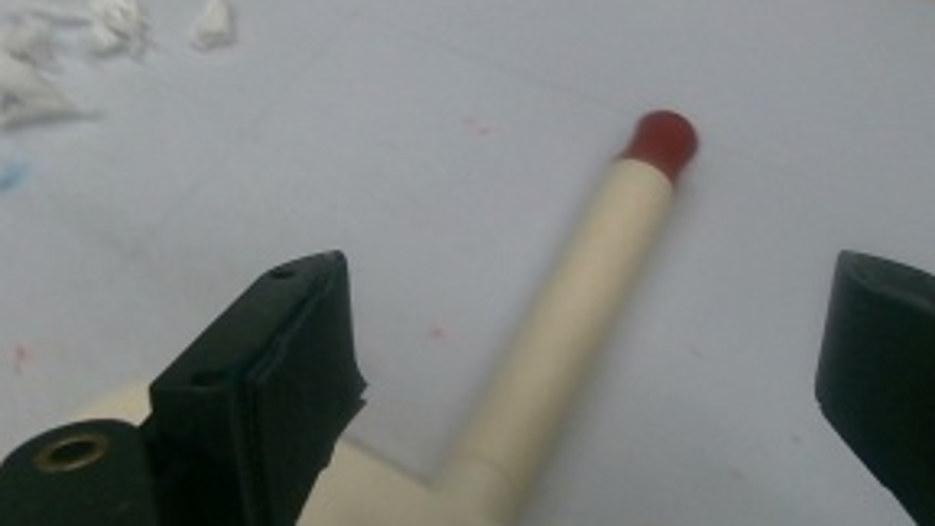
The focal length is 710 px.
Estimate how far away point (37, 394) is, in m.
0.167
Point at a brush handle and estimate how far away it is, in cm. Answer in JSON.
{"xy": [491, 469], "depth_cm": 16.9}
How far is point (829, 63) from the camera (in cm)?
28.9
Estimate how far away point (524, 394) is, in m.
0.183
